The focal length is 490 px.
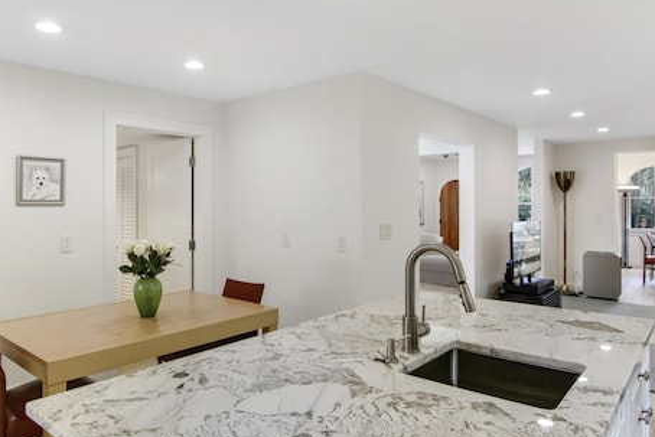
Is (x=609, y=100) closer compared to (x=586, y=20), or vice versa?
(x=586, y=20)

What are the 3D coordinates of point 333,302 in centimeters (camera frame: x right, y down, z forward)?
(4, 63, 369)

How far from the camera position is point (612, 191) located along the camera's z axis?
773cm

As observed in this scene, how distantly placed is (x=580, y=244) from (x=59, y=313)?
7.78 metres

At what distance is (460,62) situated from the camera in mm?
3349

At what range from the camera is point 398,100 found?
12.9 feet

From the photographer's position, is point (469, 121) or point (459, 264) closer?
point (459, 264)

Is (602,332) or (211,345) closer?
(602,332)

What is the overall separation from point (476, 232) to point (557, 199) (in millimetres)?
3591

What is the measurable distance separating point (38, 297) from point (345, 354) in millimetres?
2705

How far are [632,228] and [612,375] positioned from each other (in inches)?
435

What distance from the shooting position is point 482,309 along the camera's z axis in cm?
219

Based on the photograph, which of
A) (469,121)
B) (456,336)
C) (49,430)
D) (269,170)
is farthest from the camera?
(469,121)

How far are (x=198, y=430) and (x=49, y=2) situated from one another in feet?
7.15

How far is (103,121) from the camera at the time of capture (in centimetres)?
358

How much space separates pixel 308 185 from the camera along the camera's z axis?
3.82m

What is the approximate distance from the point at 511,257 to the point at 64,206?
4.57m

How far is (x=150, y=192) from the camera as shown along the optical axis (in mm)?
4738

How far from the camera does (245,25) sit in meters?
2.57

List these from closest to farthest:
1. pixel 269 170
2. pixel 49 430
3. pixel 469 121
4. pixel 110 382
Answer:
1. pixel 49 430
2. pixel 110 382
3. pixel 269 170
4. pixel 469 121

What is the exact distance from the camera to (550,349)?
1.60 meters

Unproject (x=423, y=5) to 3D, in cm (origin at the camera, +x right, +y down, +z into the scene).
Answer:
(47, -105, 237)

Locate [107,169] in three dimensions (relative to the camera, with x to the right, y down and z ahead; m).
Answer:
(-1.69, -0.38, 3.61)
